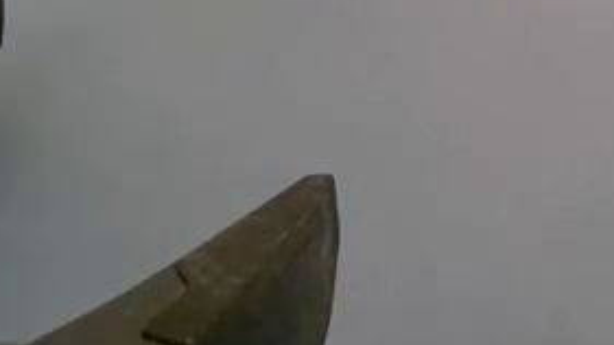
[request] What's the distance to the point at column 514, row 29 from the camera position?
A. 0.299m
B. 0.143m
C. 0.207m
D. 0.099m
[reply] C
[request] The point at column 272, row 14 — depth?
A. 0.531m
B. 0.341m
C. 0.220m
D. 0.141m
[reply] C
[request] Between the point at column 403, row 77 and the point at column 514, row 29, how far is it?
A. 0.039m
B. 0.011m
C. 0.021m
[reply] A
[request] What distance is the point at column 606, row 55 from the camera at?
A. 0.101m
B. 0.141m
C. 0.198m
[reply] C
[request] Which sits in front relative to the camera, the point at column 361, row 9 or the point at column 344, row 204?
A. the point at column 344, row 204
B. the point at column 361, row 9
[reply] A
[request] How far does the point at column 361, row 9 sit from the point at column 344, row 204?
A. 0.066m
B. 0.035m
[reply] A
